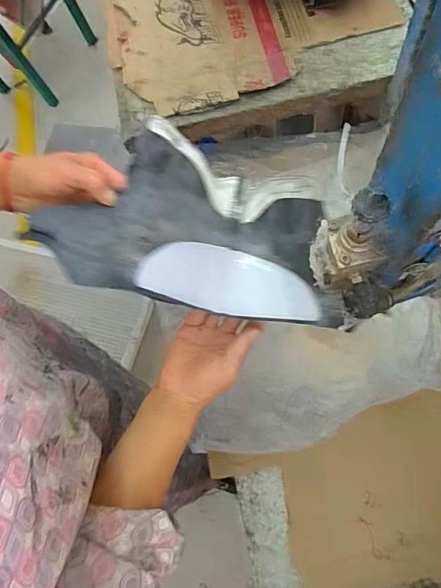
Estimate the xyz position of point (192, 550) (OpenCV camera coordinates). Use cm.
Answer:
(-4.7, 60.5, 117.3)

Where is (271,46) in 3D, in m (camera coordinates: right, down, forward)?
(0.087, -0.409, 0.656)

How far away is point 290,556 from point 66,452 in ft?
1.254

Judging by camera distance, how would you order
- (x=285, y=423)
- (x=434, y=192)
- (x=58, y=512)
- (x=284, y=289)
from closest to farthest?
(x=434, y=192) < (x=58, y=512) < (x=284, y=289) < (x=285, y=423)

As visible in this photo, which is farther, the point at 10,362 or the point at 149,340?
the point at 149,340

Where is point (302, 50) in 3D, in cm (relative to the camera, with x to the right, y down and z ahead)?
(13.6, -40.0, 64.6)

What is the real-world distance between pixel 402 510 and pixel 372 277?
40.9cm

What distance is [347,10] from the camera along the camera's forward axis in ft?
2.119

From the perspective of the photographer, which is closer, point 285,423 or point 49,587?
point 49,587

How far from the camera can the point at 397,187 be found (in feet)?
0.711

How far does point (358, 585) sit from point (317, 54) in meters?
0.742

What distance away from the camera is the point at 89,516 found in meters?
0.374

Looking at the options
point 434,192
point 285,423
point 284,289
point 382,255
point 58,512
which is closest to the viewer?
point 434,192

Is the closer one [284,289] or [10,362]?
[10,362]

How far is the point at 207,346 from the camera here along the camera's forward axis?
18.89 inches

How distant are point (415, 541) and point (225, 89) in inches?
26.45

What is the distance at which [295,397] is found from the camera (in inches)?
24.41

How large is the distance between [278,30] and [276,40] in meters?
0.021

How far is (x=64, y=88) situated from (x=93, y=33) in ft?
0.863

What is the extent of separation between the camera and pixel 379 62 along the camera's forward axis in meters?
0.618

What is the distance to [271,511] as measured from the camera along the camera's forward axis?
0.603 metres

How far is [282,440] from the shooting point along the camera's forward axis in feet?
2.000

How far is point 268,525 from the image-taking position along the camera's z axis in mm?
599
